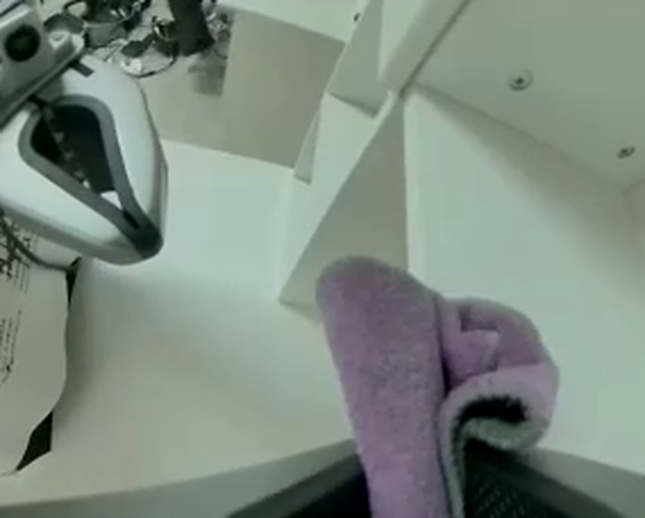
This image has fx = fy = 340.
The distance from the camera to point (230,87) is 125.0cm.
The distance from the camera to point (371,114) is 54.5cm.
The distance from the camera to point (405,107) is 19.6cm.
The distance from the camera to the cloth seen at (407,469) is 7.5cm.
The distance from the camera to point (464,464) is 8.1cm.
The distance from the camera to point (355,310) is 9.4cm.
